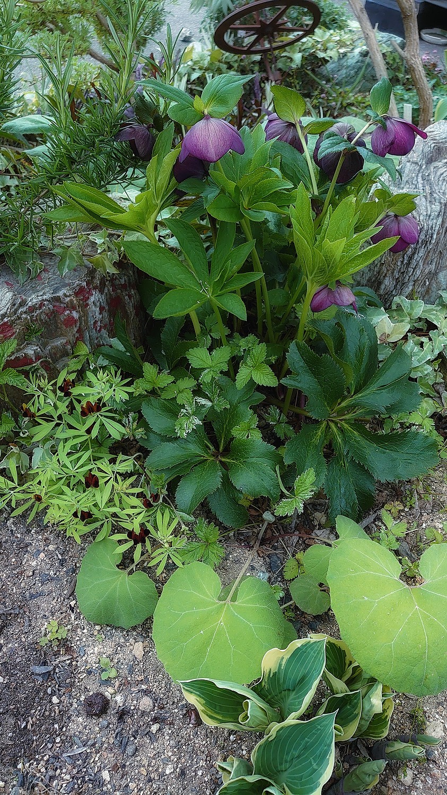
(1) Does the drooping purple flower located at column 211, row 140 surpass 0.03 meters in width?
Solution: yes
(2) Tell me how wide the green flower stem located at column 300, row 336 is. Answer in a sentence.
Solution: Side to side, the width of the green flower stem located at column 300, row 336 is about 0.006 meters.
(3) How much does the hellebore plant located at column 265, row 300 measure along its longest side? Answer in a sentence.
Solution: At its longest, the hellebore plant located at column 265, row 300 measures roughly 0.473 meters.
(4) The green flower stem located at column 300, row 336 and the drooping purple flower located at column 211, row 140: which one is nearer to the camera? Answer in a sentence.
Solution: Comparing the green flower stem located at column 300, row 336 with the drooping purple flower located at column 211, row 140, the nearer to the camera is the drooping purple flower.
